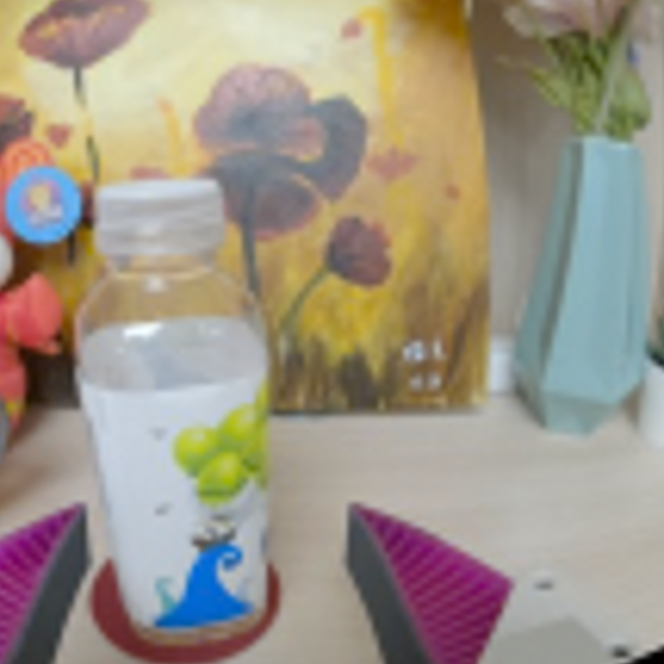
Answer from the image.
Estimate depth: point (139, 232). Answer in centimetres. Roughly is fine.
14 cm

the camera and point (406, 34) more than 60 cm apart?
no

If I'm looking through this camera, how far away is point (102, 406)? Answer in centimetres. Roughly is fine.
15 cm

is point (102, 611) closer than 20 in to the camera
yes

